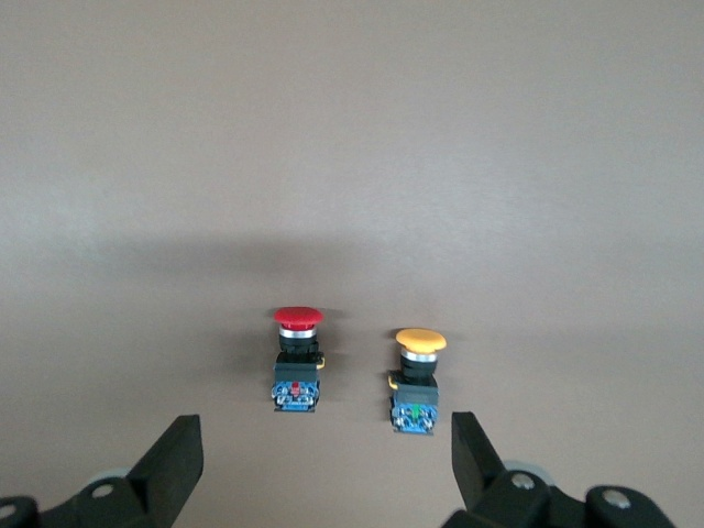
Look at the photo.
The distance from the camera to the spot at pixel (x=614, y=372) is 34.6 cm.
The range from the camera to the spot at pixel (x=414, y=99) is 32.5 cm.
The spot at pixel (x=416, y=428) and the spot at pixel (x=580, y=318) are 15.9 cm apart.
From the lens, the spot at pixel (x=480, y=381) is about 34.7 cm away.
The photo places the spot at pixel (x=564, y=46) at a depth of 32.1 cm.
